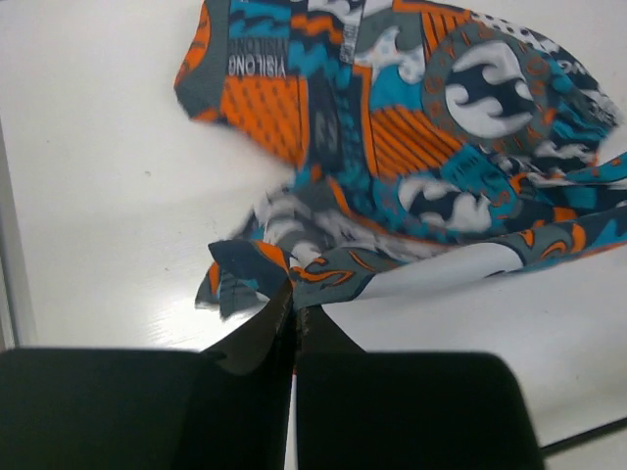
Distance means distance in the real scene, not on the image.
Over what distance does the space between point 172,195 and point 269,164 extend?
0.116 m

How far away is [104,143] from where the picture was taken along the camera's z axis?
0.446 m

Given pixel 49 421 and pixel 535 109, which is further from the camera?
pixel 535 109

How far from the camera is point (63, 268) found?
0.420 m

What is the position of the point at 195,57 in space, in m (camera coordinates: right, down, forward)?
(-0.134, -0.196, 0.424)

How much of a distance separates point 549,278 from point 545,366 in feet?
0.314

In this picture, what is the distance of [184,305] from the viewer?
41.4cm

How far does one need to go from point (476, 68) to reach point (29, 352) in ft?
1.514

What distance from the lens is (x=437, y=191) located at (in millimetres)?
415

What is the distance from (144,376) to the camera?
0.033 meters

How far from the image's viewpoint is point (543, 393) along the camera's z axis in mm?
406

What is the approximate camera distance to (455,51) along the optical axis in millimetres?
405

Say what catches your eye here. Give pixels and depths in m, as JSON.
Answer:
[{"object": "shorts", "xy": [410, 127], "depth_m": 0.416}]

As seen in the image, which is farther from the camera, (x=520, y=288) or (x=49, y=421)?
(x=520, y=288)

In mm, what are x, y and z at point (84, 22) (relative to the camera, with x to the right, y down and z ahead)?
(-288, -262, 473)

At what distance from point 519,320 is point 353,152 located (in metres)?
0.259

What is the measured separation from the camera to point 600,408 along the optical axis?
0.405 metres
